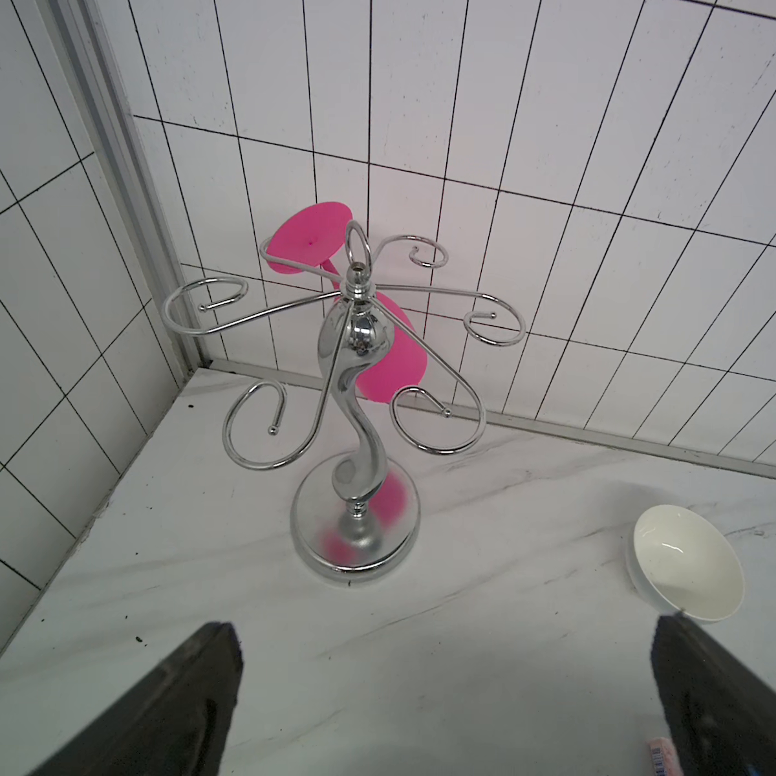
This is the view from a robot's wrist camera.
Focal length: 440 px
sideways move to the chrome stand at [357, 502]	left 7 cm
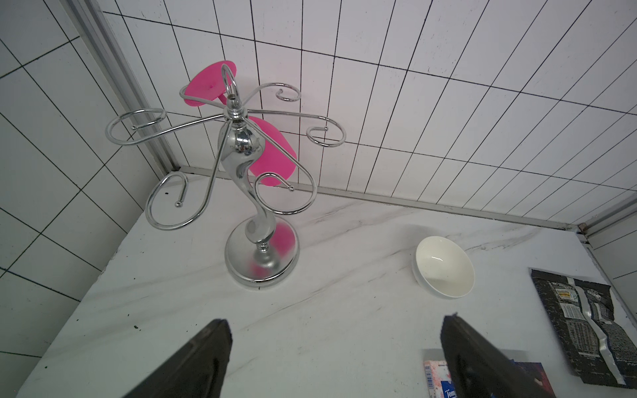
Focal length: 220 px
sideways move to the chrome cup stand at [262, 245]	left 13 cm
